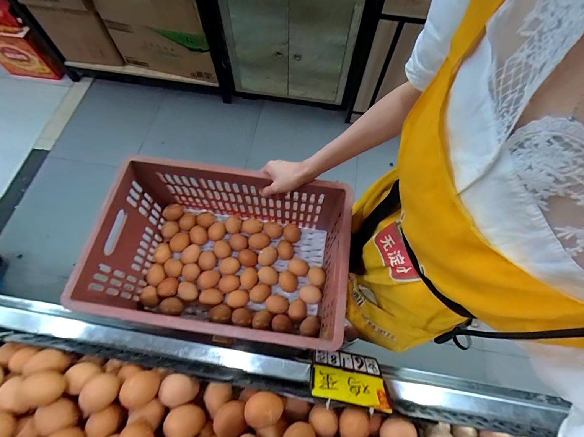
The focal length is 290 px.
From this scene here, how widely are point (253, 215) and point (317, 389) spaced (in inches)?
17.10

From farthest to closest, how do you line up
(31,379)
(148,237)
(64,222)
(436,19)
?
(64,222), (148,237), (31,379), (436,19)

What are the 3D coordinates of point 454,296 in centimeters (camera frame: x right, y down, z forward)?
(16.7, 8.1, 29.6)

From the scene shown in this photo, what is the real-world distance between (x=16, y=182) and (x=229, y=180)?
1.505 meters

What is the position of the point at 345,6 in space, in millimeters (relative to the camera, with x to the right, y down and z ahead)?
(202, -805, 1087)

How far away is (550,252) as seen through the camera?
0.178 metres

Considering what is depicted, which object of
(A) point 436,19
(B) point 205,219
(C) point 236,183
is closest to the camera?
(A) point 436,19

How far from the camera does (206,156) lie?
1576 mm

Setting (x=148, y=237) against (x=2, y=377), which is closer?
(x=2, y=377)

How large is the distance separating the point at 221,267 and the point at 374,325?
0.370 metres

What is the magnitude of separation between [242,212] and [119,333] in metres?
0.372

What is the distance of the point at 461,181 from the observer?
23.3 centimetres

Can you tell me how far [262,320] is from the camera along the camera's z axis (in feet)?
2.131

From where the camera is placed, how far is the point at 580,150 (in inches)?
6.25

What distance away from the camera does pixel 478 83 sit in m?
0.224

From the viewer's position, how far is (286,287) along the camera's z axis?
2.298 feet

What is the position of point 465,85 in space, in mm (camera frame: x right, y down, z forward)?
(144, -110, 238)

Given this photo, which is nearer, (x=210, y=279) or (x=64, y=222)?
(x=210, y=279)

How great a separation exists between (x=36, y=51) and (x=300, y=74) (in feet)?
5.215

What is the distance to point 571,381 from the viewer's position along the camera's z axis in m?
0.189

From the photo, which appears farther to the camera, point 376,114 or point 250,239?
point 250,239

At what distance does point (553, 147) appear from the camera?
172mm

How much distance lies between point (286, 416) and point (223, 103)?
165.8cm
